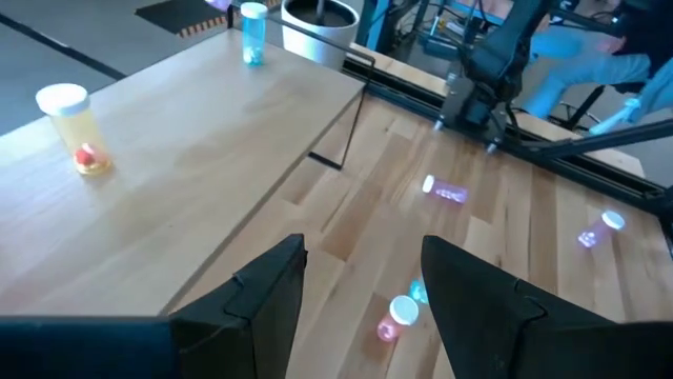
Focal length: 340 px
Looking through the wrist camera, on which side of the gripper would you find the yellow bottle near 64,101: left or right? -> left
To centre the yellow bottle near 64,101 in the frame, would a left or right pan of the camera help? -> left
